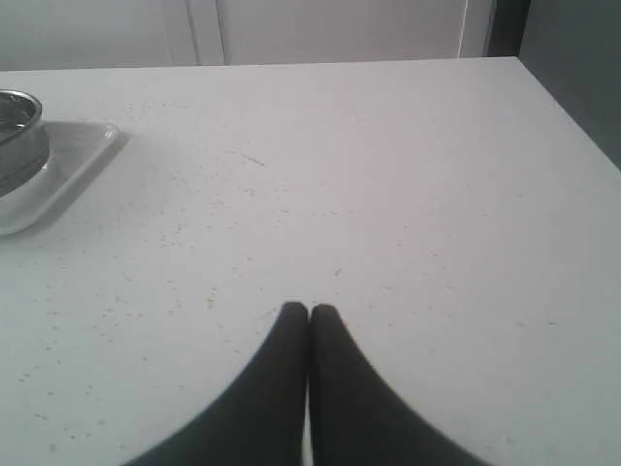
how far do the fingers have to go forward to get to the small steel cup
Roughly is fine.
13 inches
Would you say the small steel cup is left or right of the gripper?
Left
